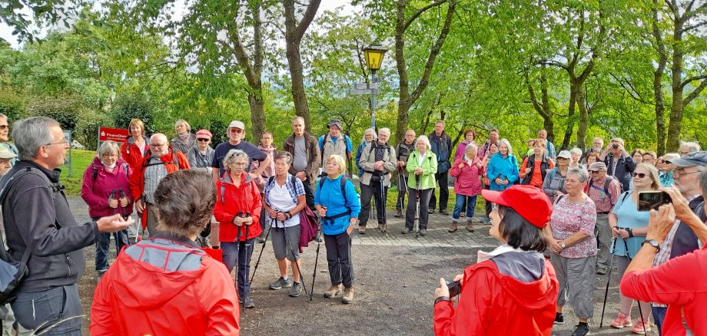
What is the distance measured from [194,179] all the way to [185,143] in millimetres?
7383

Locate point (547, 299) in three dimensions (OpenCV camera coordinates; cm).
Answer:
(95, 65, 244)

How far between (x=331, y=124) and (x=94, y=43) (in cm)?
461

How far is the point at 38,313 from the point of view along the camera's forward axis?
2.83 m

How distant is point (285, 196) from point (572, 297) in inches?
142

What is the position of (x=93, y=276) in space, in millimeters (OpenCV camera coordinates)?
(-3727, 1558, 7090)

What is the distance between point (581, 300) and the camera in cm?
536

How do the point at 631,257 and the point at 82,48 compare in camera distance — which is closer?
the point at 631,257

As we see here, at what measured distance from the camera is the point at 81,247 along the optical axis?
8.99 feet

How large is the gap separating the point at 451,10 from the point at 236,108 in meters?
9.29

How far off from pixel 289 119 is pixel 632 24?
679 inches

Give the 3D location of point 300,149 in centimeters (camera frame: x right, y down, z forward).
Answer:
(-106, -38, 987)

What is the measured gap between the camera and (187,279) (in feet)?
6.38

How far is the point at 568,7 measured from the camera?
40.3 ft

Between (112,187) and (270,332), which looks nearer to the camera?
(270,332)

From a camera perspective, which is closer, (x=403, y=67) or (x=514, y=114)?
(x=403, y=67)

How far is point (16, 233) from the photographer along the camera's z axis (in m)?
2.82

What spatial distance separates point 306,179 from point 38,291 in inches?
273

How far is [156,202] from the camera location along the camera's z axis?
7.09 ft

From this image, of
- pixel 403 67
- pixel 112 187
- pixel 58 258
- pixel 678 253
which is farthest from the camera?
pixel 403 67

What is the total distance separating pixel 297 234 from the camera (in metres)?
6.56

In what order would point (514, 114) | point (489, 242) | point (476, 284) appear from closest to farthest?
point (476, 284) → point (489, 242) → point (514, 114)

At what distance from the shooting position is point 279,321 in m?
5.65
